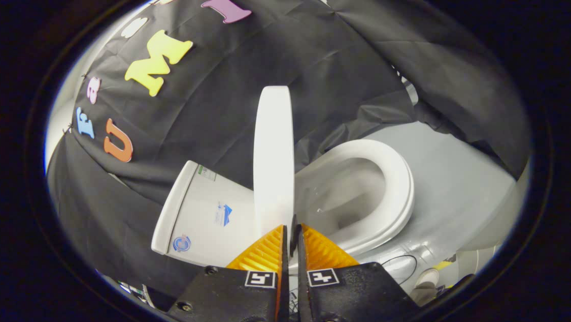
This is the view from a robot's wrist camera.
farther of pixel (x=207, y=80) and pixel (x=369, y=167): pixel (x=207, y=80)
farther of the bowl and pixel (x=183, y=122): pixel (x=183, y=122)
depth of the tank (inches): 15.8
